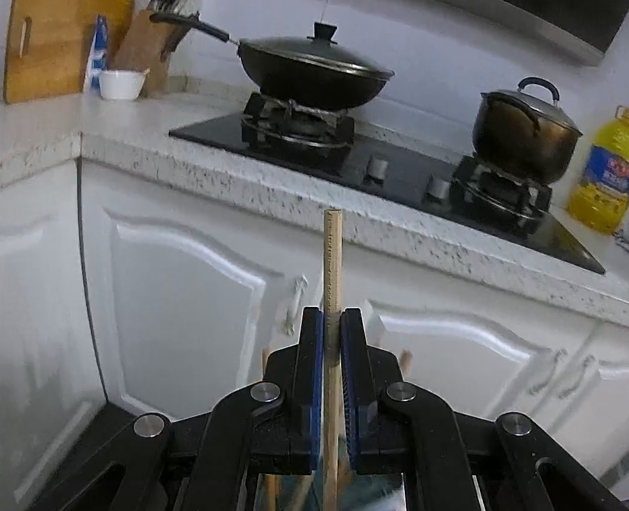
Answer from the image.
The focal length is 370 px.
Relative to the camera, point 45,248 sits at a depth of 49.8 centimeters.
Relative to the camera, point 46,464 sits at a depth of 56.5 centimeters.
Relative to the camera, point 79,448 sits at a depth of 69.5 centimeters.
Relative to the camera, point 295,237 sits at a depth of 49.8 centimeters.
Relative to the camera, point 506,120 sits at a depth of 57.9 centimeters.
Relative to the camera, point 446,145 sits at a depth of 93.2 centimeters.
